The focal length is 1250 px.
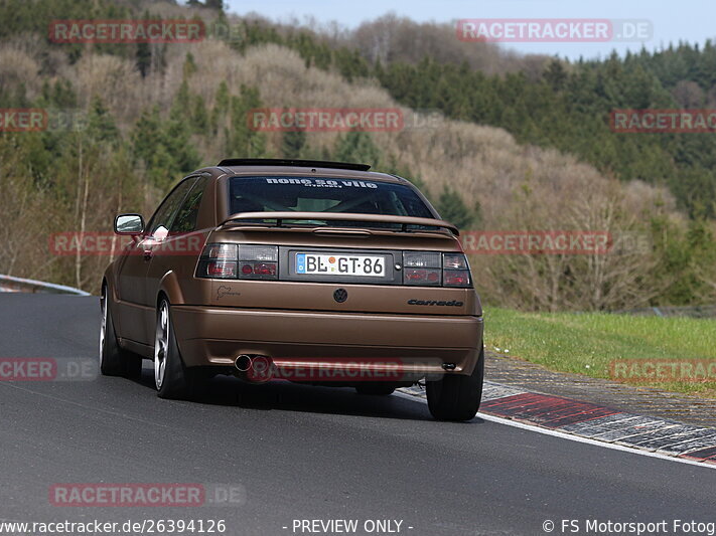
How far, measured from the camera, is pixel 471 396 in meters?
8.46

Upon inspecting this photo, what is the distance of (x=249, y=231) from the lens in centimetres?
800

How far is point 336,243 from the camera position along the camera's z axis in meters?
8.01

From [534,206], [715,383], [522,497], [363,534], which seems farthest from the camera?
[534,206]

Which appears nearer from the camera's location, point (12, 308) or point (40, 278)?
point (12, 308)

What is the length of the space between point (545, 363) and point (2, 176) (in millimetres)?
44919

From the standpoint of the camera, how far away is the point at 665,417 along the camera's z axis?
892 cm

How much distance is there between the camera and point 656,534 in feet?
17.4

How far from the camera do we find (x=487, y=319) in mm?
19440

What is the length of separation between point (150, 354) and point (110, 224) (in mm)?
55875

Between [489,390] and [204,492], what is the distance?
4677mm

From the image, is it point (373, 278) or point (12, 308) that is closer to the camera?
point (373, 278)

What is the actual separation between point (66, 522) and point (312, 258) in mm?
3277

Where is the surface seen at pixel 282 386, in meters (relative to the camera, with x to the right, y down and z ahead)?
(-0.60, 0.95, 10.00)

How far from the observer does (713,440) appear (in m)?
8.03

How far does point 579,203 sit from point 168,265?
5384cm

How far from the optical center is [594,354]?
14.1 m

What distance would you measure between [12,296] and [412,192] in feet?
48.3

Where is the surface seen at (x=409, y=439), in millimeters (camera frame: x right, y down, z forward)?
(312, 1046, 7608)

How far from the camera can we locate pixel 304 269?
26.1ft

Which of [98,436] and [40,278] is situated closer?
[98,436]

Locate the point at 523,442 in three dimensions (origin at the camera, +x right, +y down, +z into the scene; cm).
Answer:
(102, 108, 772)

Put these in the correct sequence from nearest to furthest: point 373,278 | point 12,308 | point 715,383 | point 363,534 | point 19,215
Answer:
point 363,534 < point 373,278 < point 715,383 < point 12,308 < point 19,215
